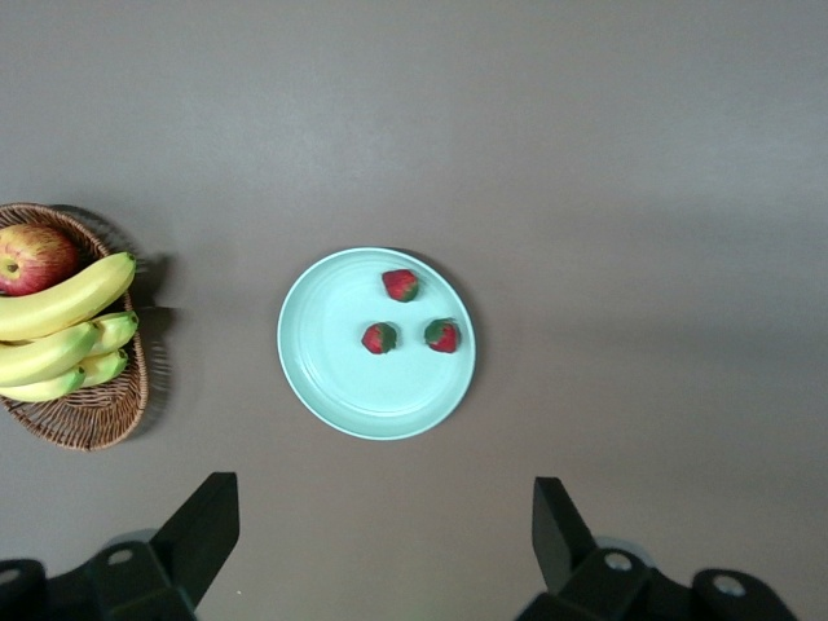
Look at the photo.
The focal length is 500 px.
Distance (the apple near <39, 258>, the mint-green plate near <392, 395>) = 0.367 metres
